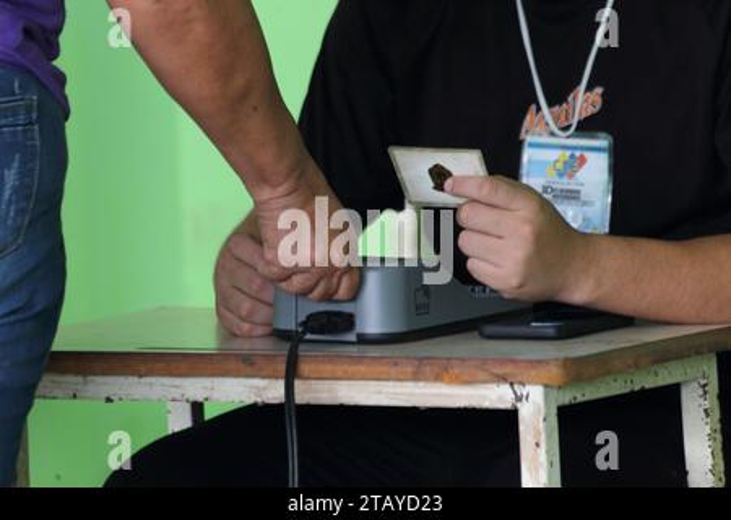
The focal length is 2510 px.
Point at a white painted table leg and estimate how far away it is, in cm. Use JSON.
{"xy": [702, 429], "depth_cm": 240.3}
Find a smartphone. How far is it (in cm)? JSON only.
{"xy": [553, 324], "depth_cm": 235.3}
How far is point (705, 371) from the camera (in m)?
2.398
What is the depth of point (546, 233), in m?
2.348
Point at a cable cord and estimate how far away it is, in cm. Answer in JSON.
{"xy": [291, 374], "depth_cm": 228.0}
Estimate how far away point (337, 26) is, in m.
2.881
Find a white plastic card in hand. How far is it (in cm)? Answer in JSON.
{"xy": [423, 179], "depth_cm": 241.8}
